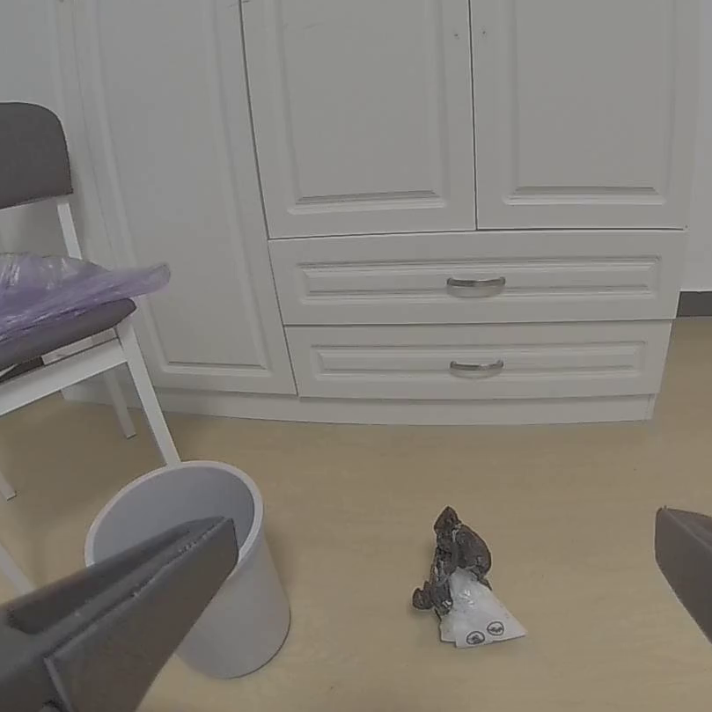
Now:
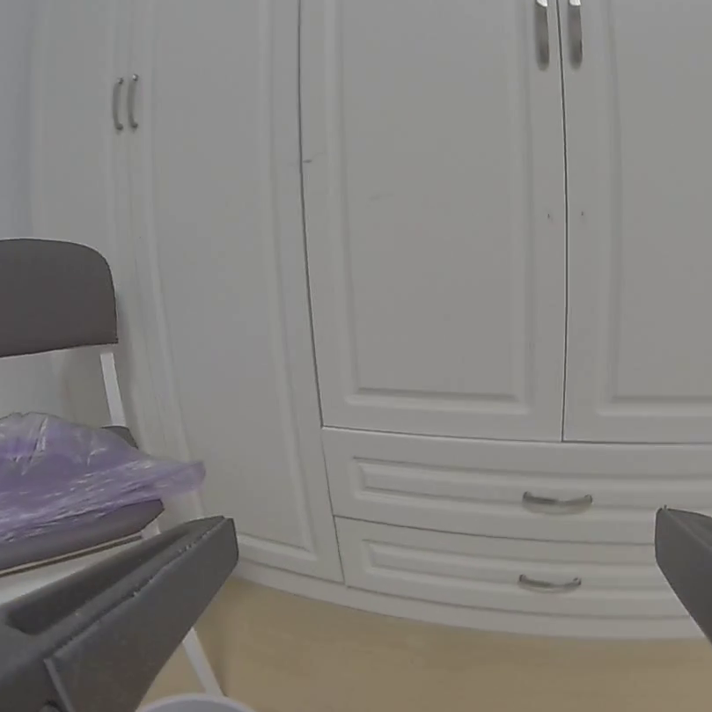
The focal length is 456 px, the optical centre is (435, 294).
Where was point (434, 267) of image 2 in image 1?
[360, 83]
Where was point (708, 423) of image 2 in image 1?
[599, 211]
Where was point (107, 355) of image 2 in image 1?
[63, 205]
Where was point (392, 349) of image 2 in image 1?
[327, 159]
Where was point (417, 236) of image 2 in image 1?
[344, 57]
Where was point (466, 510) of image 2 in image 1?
[399, 302]
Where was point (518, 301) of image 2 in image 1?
[432, 107]
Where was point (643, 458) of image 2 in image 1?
[546, 242]
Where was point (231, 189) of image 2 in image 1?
[175, 34]
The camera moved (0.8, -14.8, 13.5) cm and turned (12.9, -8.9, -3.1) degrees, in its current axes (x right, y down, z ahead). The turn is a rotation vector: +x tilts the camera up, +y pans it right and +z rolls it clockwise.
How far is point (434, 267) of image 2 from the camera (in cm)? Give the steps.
Match in image 1: (360, 83)
Lens distortion: too large to triangulate
Depth: about 66.5 cm
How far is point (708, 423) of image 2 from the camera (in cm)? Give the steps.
Match in image 1: (599, 211)
Lens distortion: too large to triangulate
Depth: about 60.5 cm
